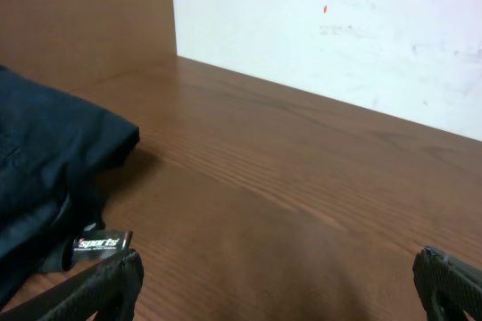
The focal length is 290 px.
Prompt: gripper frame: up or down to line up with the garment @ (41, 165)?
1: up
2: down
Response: 2: down

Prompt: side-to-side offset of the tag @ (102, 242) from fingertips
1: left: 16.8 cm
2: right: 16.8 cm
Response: 1: left: 16.8 cm

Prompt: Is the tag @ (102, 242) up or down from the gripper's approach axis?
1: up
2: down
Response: 2: down

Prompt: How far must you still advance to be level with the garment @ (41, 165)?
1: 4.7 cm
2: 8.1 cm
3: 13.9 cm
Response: 3: 13.9 cm

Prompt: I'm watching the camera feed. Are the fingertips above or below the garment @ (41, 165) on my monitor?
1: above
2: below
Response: 2: below

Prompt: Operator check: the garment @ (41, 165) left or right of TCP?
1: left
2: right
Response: 1: left

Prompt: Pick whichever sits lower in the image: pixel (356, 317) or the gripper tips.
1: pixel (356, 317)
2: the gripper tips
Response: 1: pixel (356, 317)

